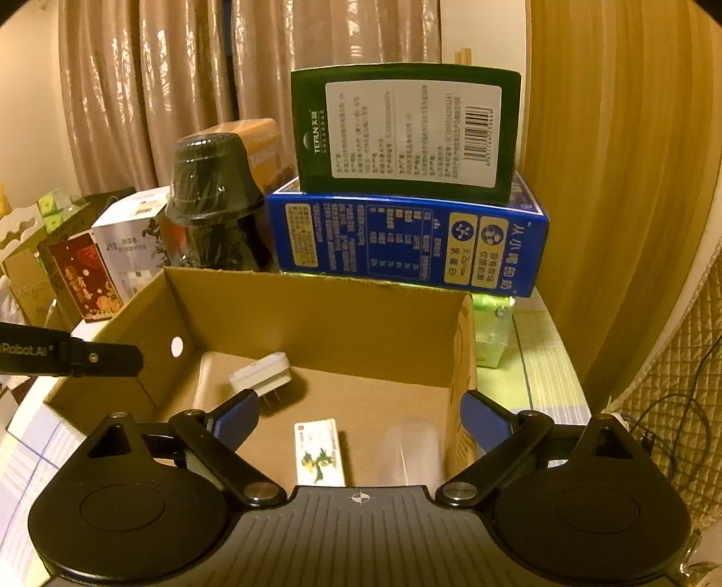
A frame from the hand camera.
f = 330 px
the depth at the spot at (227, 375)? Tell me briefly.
Approximately 382 millimeters.
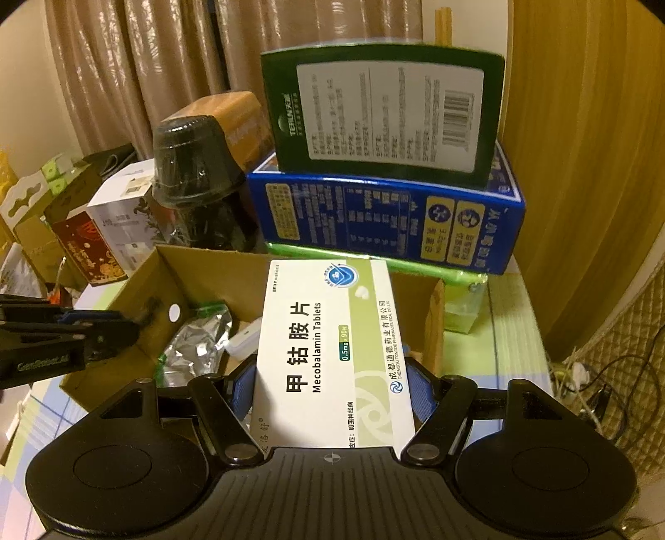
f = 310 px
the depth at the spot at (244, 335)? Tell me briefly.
Approximately 352 millimeters.
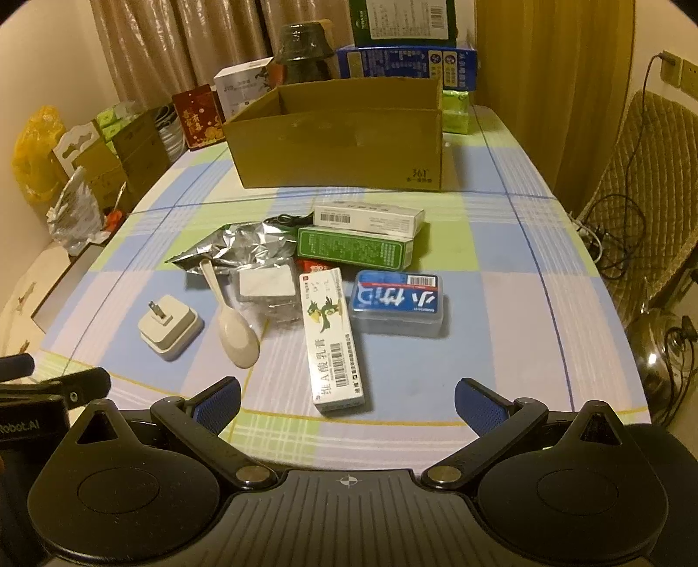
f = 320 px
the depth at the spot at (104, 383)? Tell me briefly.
Approximately 151 millimeters.
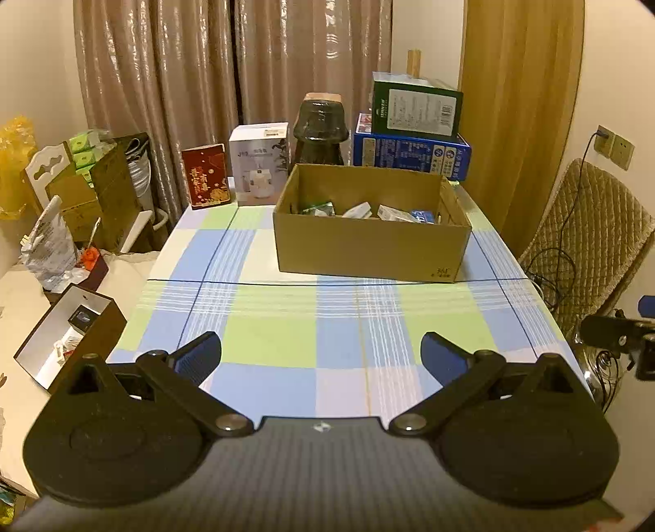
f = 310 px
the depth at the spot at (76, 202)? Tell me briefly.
Approximately 923 millimeters.
